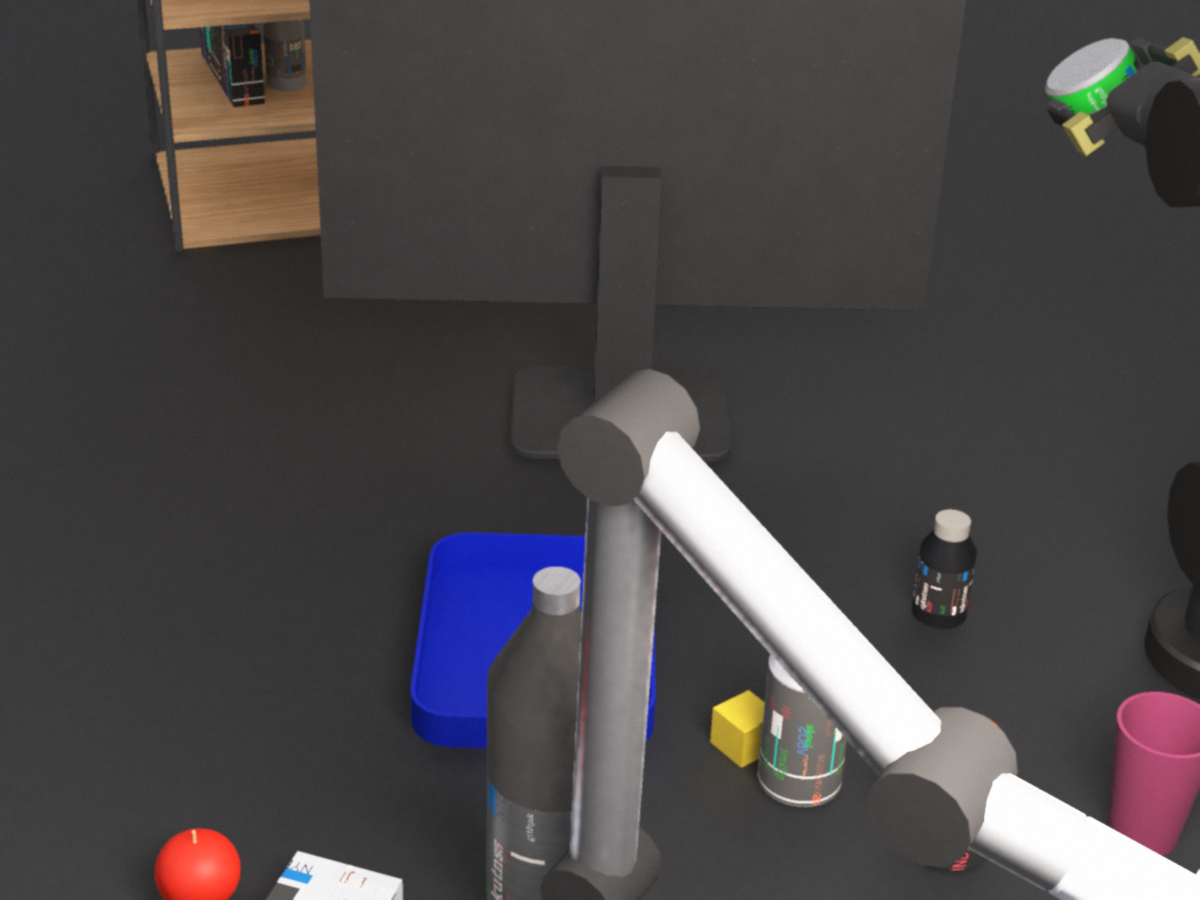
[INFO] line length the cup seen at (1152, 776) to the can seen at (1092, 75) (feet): 2
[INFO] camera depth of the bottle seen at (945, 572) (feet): 6
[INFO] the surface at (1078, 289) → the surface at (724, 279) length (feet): 2
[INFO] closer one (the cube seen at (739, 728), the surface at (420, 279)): cube seen at (739, 728)
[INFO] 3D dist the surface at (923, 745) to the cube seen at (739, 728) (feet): 2
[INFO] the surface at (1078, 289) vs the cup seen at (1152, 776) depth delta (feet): 3
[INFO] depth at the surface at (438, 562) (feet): 6
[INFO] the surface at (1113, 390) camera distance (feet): 7
